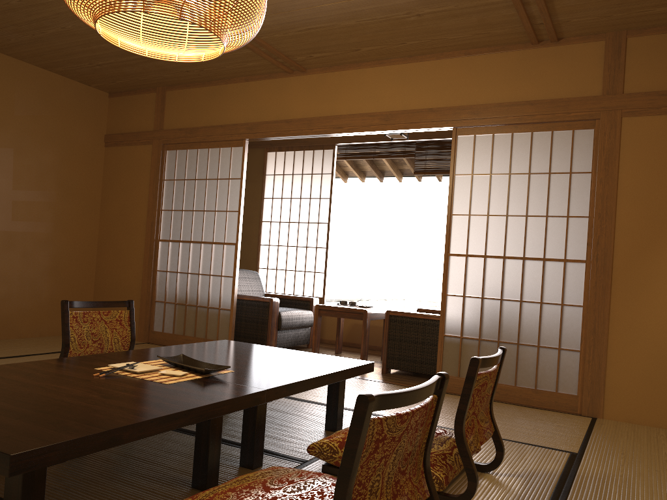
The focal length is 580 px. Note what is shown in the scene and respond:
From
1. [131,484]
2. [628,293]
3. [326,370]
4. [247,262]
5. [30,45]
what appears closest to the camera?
[131,484]

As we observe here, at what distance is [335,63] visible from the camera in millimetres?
4681

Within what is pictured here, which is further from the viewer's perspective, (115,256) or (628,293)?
(115,256)

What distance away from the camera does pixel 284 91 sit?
4.97 meters

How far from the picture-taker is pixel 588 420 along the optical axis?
360 centimetres

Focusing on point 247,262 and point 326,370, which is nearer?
point 326,370

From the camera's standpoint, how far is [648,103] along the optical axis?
3.64m

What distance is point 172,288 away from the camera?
28.8ft

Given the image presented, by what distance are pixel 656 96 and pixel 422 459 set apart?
3.08 meters

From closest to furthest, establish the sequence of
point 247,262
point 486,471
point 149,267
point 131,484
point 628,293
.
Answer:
point 131,484, point 486,471, point 628,293, point 149,267, point 247,262

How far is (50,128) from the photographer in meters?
5.45

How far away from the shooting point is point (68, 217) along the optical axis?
5665mm

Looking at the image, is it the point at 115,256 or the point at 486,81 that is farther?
the point at 115,256

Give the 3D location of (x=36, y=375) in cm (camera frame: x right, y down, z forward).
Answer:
(-109, 42, 213)

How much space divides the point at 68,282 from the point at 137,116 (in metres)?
1.79

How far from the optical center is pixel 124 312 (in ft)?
11.9

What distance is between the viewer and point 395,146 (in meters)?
6.35

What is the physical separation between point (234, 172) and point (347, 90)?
14.8ft

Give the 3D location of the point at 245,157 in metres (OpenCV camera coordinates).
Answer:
(-0.78, -0.94, 5.17)

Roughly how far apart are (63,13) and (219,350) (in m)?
2.78

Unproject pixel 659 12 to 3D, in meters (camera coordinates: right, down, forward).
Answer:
(1.95, -1.49, 3.45)

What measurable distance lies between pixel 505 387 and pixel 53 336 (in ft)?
13.8

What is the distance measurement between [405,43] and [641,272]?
2.24 m
